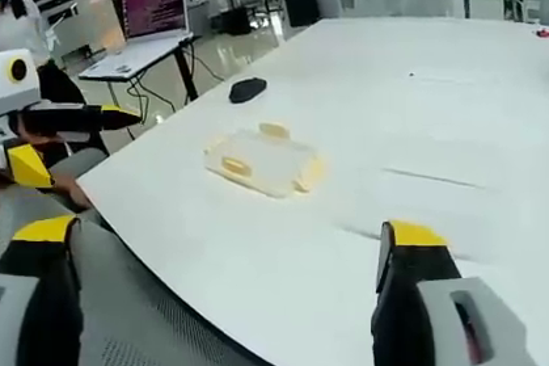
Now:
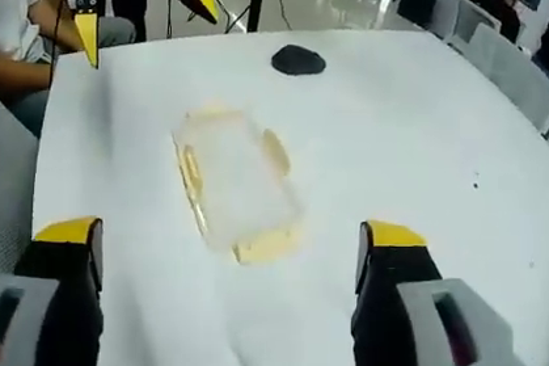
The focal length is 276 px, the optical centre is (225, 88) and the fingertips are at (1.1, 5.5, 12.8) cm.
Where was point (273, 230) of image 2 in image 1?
[306, 162]
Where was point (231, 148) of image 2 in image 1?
[247, 149]
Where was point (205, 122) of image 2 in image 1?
[220, 147]
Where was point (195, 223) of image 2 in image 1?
[259, 193]
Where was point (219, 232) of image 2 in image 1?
[278, 186]
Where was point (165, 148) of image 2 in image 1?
[206, 176]
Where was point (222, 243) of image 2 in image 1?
[284, 190]
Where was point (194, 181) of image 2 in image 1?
[243, 171]
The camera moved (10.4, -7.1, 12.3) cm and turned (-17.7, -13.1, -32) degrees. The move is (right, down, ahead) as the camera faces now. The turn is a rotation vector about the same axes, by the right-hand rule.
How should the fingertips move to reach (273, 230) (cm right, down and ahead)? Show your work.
In image 1: (306, 162)
Lens distortion: large, but it mostly cancels out here
Corrected for the turn = (306, 162) rotated by (17.7, 13.1, 32) degrees = (339, 131)
Disparity in y = 131 − 230 = -99 px
Pixels from centre = 131 − 88 = 43 px
Depth = (focal length × move down − pixels from centre × move ahead) / disparity = (276 × (-7.1) − 43 × 12.3) / (-99) = (-1959.6 − 528.9) / (-99) = -2488.5 / (-99) = 25.1 cm
Right of the camera ≈ 4.8 cm
Down from the camera ≈ 14.4 cm
Offset = (right, down, depth) − fingertips = (4.8, 14.4, 25.1) − (1.1, 5.5, 12.8) = (3.7, 8.9, 12.3) cm
Between the fingers? no
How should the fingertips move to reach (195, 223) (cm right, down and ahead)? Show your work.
In image 1: (259, 193)
Lens distortion: large, but it mostly cancels out here
Corrected for the turn = (259, 193) rotated by (17.7, 13.1, 32) degrees = (281, 127)
Disparity in y = 127 − 223 = -96 px
Pixels from centre = 127 − 88 = 39 px
Depth = (focal length × move down − pixels from centre × move ahead) / disparity = (276 × (-7.1) − 39 × 12.3) / (-96) = (-1959.6 − 479.7) / (-96) = -2439.3 / (-96) = 25.4 cm
Right of the camera ≈ -3.0 cm
Down from the camera ≈ 13.7 cm
Offset = (right, down, depth) − fingertips = (-3.0, 13.7, 25.4) − (1.1, 5.5, 12.8) = (-4.1, 8.2, 12.6) cm
Between the fingers? no
